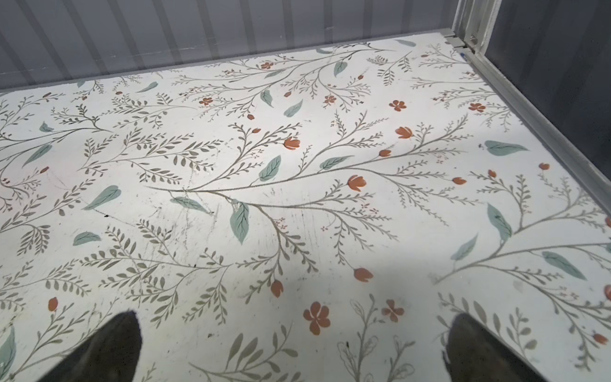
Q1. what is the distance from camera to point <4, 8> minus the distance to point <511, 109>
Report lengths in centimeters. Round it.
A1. approximately 6 cm

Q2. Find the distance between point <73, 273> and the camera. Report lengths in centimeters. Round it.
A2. approximately 23 cm

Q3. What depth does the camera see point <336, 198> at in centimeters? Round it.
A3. approximately 26 cm

